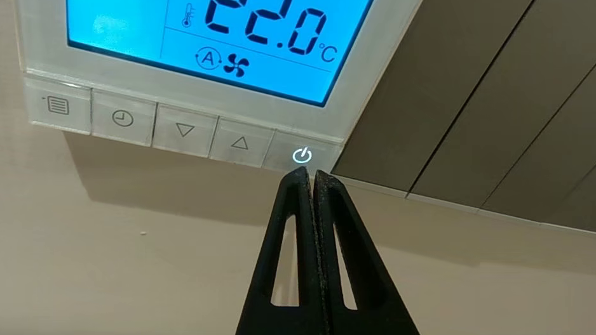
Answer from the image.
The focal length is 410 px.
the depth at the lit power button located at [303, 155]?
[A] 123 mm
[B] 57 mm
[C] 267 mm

[A] 123 mm

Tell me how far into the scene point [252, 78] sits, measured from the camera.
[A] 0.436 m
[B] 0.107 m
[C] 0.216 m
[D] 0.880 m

[B] 0.107 m

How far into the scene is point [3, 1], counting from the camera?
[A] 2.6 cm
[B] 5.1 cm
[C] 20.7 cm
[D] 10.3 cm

[D] 10.3 cm

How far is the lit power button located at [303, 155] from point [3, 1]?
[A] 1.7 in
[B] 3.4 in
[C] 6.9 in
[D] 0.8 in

[B] 3.4 in

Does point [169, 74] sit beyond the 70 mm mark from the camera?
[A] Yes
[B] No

[A] Yes

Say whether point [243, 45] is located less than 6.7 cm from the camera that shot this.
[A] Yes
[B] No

[B] No

